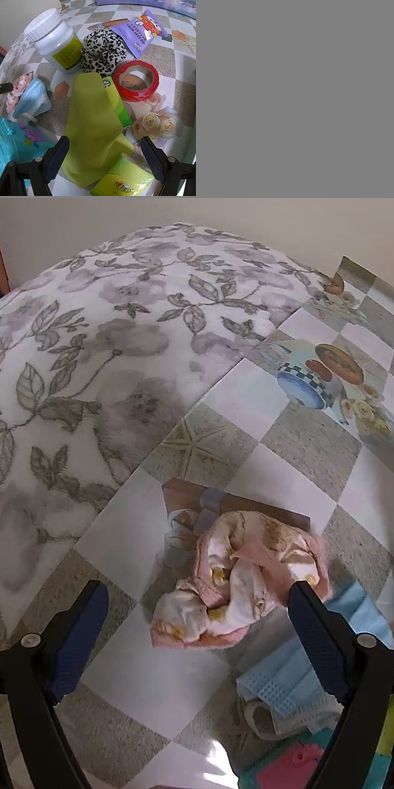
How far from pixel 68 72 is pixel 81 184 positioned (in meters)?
0.164

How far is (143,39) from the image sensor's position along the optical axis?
0.436ft

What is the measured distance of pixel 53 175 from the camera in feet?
0.207

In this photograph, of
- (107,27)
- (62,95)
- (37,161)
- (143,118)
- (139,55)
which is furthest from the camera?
(107,27)

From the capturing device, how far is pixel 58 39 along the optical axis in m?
0.110

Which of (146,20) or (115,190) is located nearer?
(115,190)

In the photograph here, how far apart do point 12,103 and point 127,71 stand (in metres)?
0.238

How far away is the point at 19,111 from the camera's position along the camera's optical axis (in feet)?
0.503

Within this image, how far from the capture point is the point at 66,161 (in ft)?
0.376

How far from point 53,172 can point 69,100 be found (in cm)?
10.8

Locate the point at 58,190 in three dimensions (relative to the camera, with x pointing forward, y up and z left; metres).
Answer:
(0.117, -0.145, 0.067)

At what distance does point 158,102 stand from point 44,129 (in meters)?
0.175

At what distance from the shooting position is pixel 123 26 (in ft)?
0.435

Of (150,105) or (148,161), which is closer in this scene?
(148,161)

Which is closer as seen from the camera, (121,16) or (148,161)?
(148,161)

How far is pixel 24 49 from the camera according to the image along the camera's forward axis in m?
0.293

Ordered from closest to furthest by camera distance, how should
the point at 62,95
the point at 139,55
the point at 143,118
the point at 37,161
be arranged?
the point at 37,161 → the point at 143,118 → the point at 139,55 → the point at 62,95

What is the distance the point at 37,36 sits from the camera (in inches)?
3.66

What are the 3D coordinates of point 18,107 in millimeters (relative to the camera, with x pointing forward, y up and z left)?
(157, -14, 144)

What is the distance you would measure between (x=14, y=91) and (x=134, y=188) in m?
0.260

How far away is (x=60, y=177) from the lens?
0.407 feet

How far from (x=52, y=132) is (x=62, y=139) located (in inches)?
2.66

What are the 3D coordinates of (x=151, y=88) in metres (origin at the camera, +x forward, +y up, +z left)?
(0.113, 0.012, -0.061)
